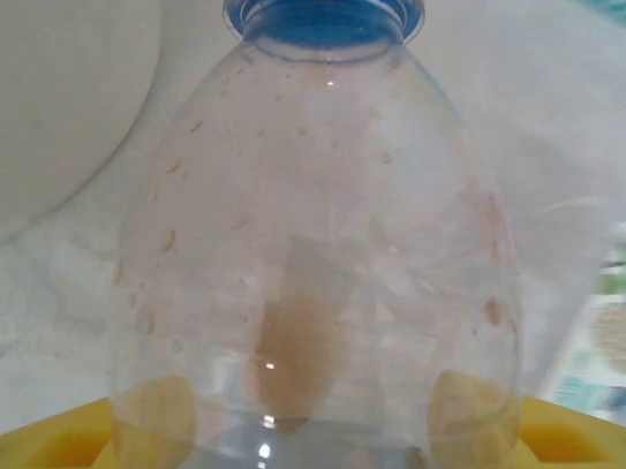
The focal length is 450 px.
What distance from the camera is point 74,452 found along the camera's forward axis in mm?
69

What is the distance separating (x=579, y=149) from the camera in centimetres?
23.0

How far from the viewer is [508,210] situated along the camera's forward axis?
0.698ft

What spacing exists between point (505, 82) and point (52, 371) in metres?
0.241

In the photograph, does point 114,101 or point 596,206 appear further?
point 596,206

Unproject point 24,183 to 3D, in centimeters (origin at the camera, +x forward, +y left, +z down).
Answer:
(16.3, 10.6, -1.9)

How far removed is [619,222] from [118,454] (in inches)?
9.61

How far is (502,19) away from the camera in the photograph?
24.0 cm

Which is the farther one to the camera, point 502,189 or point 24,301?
point 502,189

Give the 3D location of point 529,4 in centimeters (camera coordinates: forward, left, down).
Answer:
(24.7, -11.9, -12.6)

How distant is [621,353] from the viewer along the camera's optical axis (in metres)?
0.140

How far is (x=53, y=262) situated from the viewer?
169mm

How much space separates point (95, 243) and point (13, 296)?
3.4 centimetres

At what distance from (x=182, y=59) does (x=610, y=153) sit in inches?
8.54

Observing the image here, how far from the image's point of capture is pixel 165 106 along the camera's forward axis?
0.628ft

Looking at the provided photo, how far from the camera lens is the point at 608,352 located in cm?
13.9

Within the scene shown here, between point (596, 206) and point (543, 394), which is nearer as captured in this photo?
point (543, 394)

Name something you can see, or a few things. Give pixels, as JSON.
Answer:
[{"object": "blue cap", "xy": [327, 14]}]
